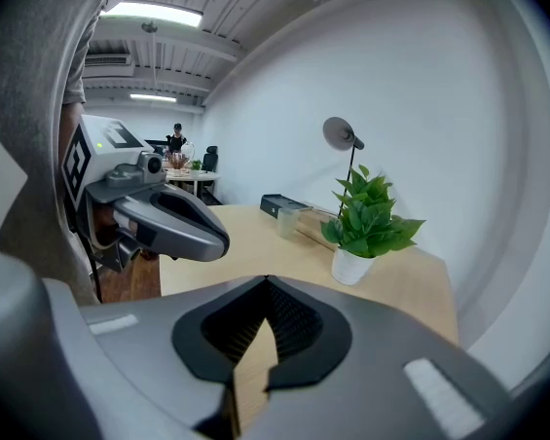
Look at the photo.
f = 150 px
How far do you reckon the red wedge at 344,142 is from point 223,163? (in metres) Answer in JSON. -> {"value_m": null}
Point to a plant. Answer in JSON. -> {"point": [370, 218]}
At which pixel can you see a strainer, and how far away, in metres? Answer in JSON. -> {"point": null, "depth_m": null}
